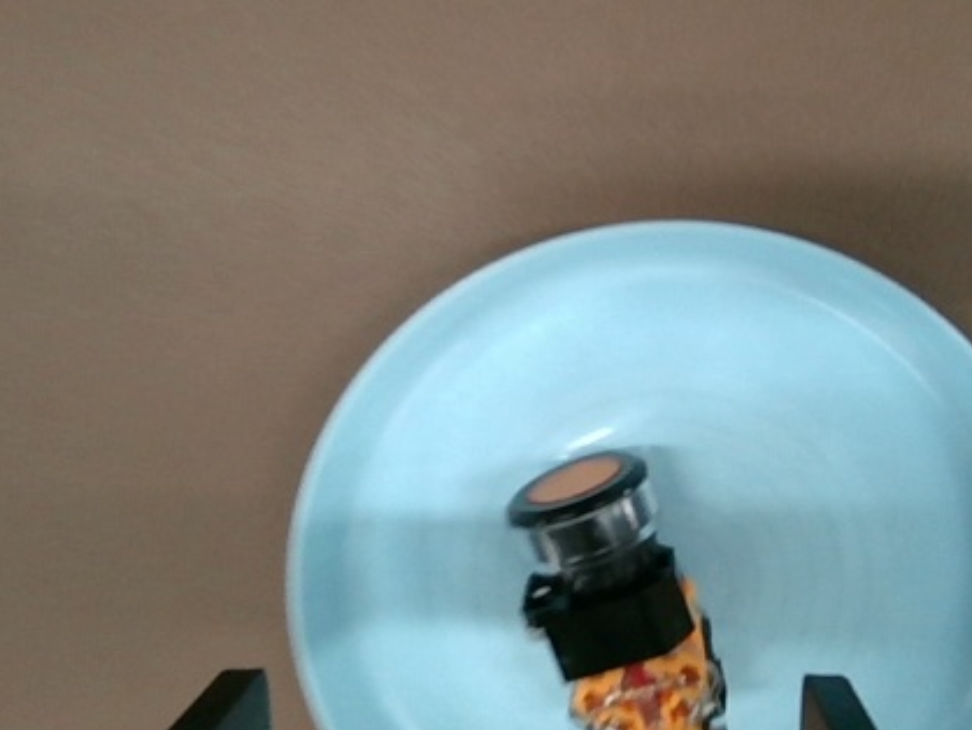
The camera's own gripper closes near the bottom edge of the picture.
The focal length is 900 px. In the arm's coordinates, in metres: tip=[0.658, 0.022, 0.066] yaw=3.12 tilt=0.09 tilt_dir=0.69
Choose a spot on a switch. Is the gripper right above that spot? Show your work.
Switch: at (612, 603)
Going straight down, the gripper lands at: (555, 637)
Offset right in the picture ≈ 0.013 m
Offset up in the picture ≈ 0.008 m
Picture right, in the arm's axes = (cos(yaw), sin(yaw)) = (cos(3.12), sin(3.12)) = (-1.000, 0.022)
Picture up, in the arm's axes = (-sin(yaw), cos(yaw)) = (-0.022, -1.000)
Move = offset right · picture right + offset up · picture up = 0.013 · (-1.000, 0.022) + 0.008 · (-0.022, -1.000) = (-0.013, -0.008) m
New position = tip + move = (0.658, 0.022) + (-0.013, -0.008) = (0.645, 0.014) m
Length of the move = √((-0.013)² + (-0.008)²) = 0.015 m
Lined up (within 0.02 m)? 0.015 < 0.02, so yes
